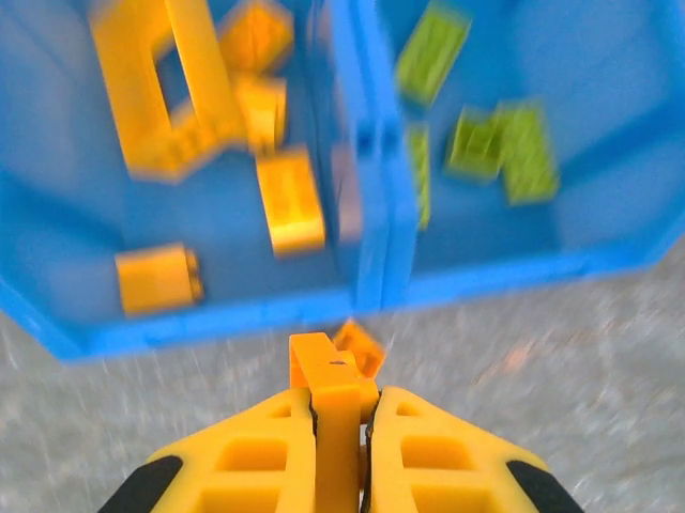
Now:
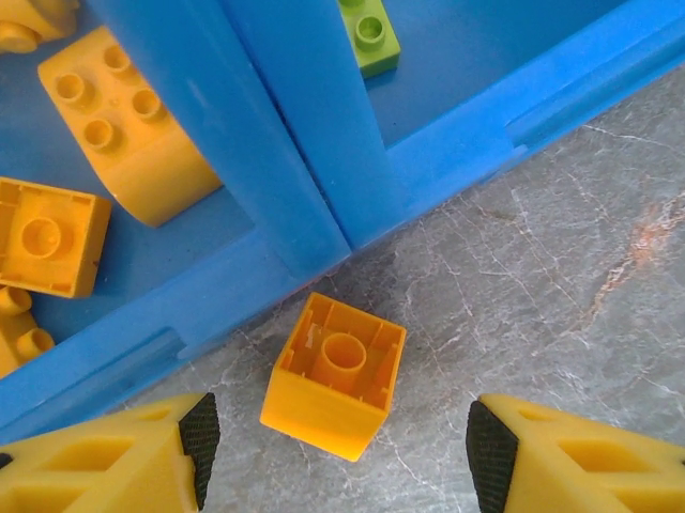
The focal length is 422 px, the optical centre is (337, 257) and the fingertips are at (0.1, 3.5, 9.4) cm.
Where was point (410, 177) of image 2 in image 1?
[415, 291]
